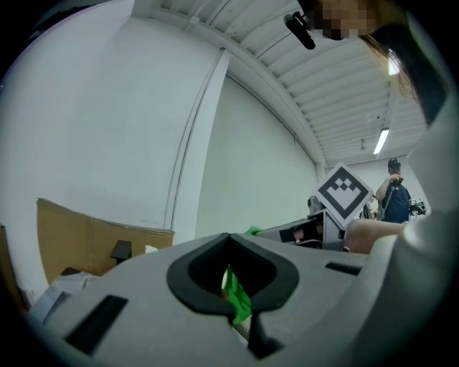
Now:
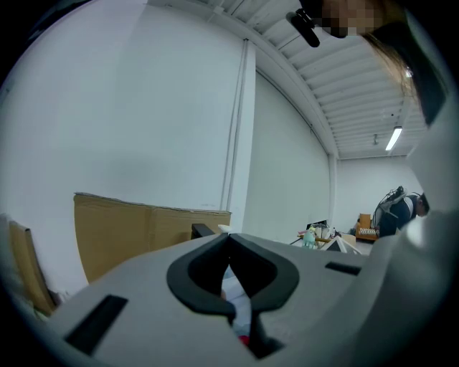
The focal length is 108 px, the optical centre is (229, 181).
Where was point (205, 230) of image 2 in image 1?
[122, 249]
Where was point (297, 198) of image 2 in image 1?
[280, 210]
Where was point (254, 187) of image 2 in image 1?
[222, 201]
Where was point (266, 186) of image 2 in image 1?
[238, 199]
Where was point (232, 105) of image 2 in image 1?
[188, 113]
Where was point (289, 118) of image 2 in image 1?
[268, 128]
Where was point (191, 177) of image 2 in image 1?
[129, 190]
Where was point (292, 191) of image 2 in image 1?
[272, 204]
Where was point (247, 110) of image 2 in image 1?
[205, 117]
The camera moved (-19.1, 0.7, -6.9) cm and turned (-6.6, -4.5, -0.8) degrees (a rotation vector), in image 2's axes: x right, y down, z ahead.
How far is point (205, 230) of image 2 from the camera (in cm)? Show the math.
Match in image 1: (122, 249)
Lens distortion: too large to triangulate
Depth by eye: about 28.7 cm
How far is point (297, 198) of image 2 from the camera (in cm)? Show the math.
Match in image 1: (280, 210)
Lens distortion: too large to triangulate
Depth by eye: about 130.0 cm
